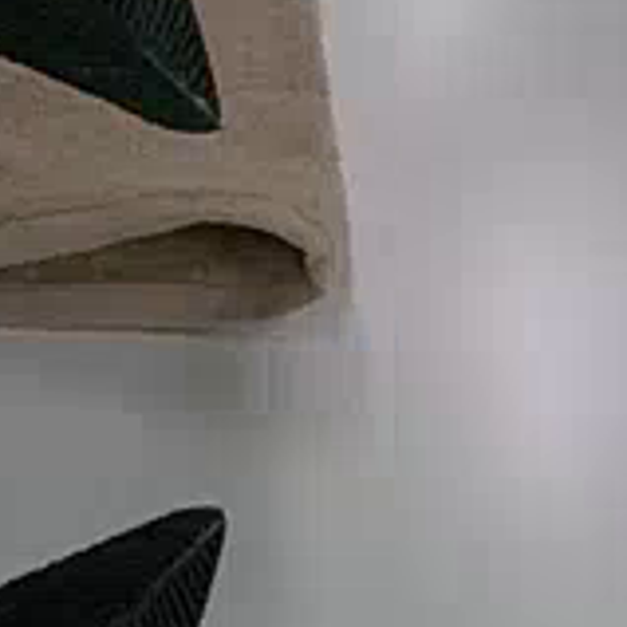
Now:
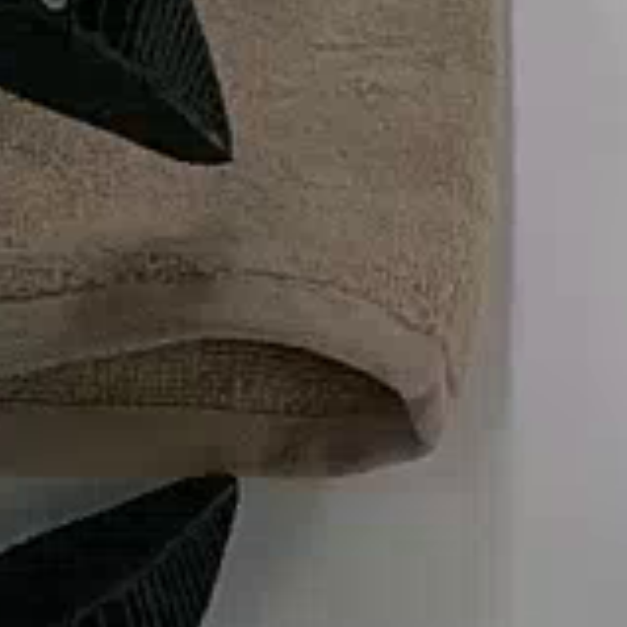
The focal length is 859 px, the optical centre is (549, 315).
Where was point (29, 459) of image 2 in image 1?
[57, 324]
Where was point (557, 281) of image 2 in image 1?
[377, 226]
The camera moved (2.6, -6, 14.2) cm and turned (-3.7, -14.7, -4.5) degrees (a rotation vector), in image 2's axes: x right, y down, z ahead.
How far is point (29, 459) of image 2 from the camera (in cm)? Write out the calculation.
In image 1: (57, 324)
Lens distortion: small
Corrected for the turn = (57, 324) rotated by (3.7, 14.7, 4.5) degrees = (319, 243)
Shift in x = 319 - 29 = 290 px
Pixels from centre = 319 - 549 = -230 px
Depth = (focal length * move right - pixels from centre * move ahead) / shift = (859 * 2.6 - (-230) * 14.2) / 290 = (2233.4 - (-3266)) / 290 = 5499.4 / 290 = 19.0 cm
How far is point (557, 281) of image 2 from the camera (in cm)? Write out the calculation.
In image 1: (377, 226)
Lens distortion: small
Corrected for the turn = (377, 226) rotated by (3.7, 14.7, 4.5) degrees = (609, 167)
Shift in y = 167 - 281 = -114 px
Pixels from centre = 167 - 315 = -148 px
Depth = (focal length * move down - pixels from centre * move ahead) / shift = (859 * (-6) - (-148) * 14.2) / (-114) = (-5154 - (-2101.6)) / (-114) = -3052.4 / (-114) = 26.8 cm
